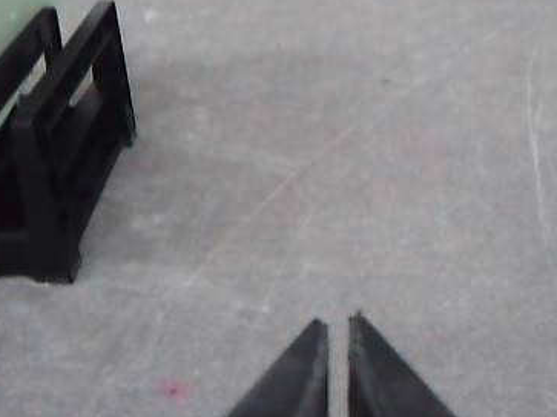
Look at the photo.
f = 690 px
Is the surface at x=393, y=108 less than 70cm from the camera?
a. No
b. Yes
b
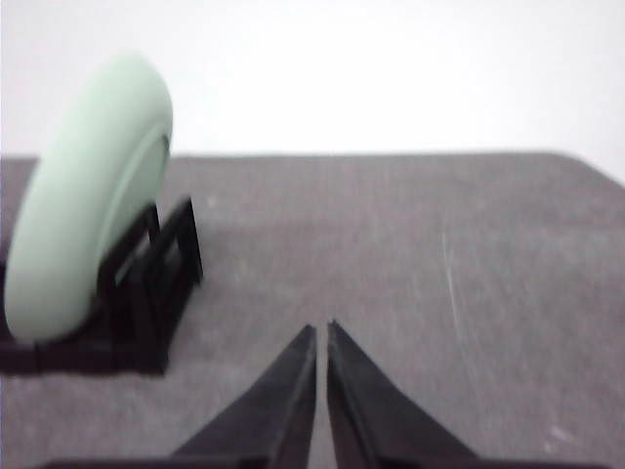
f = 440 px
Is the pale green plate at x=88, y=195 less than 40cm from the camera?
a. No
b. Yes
b
